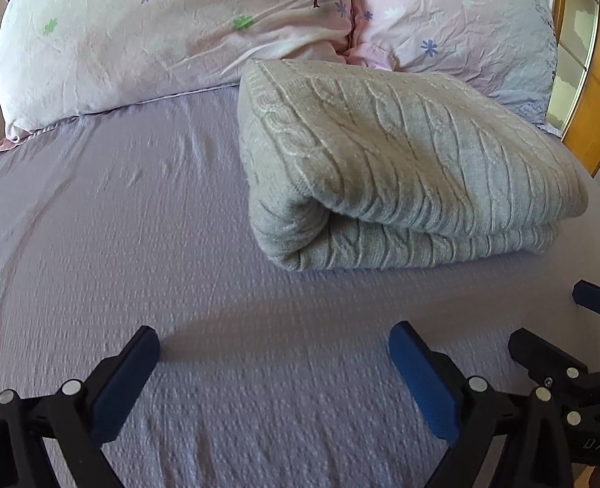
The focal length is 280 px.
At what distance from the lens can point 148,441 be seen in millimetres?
84

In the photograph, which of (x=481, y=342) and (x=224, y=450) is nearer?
(x=224, y=450)

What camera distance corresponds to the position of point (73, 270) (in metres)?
0.13

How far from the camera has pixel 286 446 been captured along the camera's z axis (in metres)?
0.09

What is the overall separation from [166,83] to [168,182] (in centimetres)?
18.1

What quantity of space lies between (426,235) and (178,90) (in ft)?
1.02

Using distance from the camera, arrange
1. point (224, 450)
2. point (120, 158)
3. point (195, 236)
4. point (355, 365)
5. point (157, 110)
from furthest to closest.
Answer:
point (157, 110) > point (120, 158) > point (195, 236) > point (355, 365) > point (224, 450)

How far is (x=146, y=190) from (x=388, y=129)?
0.16 meters

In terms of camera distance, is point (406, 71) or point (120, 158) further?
point (406, 71)

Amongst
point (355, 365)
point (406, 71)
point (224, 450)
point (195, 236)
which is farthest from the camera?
point (406, 71)

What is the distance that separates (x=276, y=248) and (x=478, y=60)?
1.416 feet

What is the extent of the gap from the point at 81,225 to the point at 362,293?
7.53 inches

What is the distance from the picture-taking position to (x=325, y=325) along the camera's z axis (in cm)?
12.7

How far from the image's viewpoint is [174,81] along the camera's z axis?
10.39 inches

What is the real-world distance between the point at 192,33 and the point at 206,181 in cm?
20.3

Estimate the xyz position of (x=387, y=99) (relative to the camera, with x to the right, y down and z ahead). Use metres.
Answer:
(0.046, -0.074, 0.125)

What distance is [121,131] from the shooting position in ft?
0.74

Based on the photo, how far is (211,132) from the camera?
22.2 cm

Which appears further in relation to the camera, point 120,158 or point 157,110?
point 157,110

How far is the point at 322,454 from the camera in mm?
90

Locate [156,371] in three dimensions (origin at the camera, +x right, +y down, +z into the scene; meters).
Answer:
(-0.065, 0.058, 0.105)

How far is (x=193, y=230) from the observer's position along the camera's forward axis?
0.15m

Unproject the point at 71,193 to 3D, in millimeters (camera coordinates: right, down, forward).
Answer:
(-189, -44, 171)
